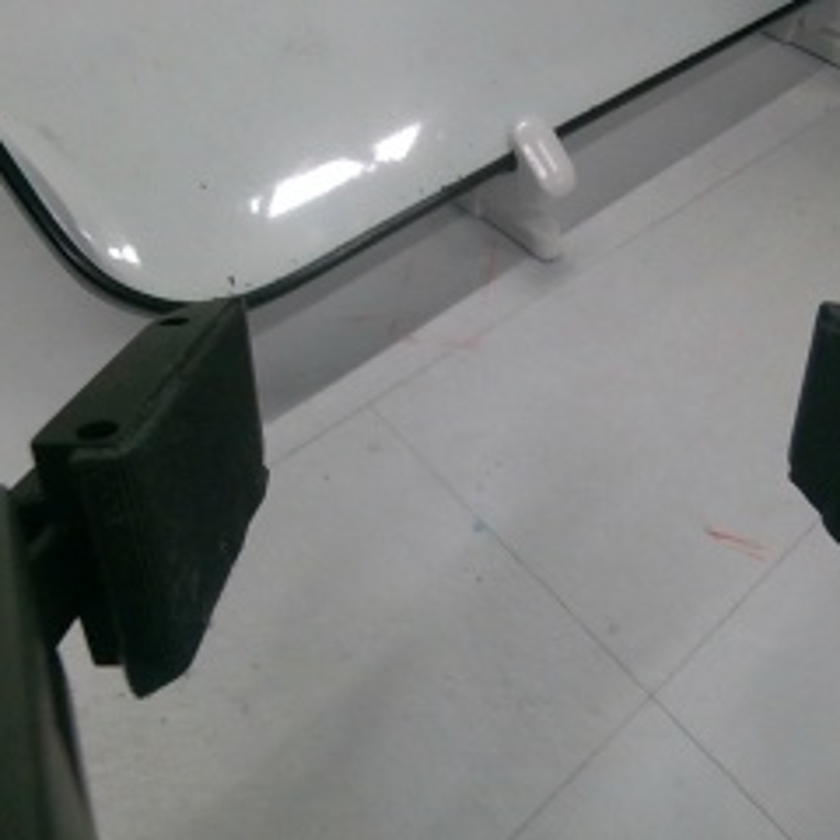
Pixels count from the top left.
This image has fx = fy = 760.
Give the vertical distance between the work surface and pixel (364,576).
around 0.0 cm
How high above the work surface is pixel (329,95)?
around 5.2 cm
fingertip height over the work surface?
around 6.8 cm
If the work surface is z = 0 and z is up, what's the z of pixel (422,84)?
around 4.9 cm
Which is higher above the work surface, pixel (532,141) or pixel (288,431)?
pixel (532,141)
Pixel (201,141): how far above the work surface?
around 5.3 cm
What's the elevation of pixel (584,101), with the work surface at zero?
around 3.4 cm
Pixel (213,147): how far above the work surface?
around 5.2 cm
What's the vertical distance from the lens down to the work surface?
around 15.2 cm
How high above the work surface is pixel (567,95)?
around 3.7 cm
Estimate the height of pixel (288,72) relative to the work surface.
around 5.7 cm
